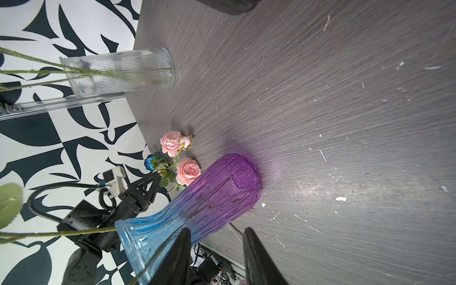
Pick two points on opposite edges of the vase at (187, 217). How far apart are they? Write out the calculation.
True span ≈ 20.7 cm
Edges: (127, 255), (258, 174)
Span in the image = √((258 − 127)² + (255 − 174)²) = 154 px
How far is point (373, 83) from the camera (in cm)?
15.0
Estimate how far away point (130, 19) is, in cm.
47.1
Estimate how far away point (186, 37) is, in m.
0.320
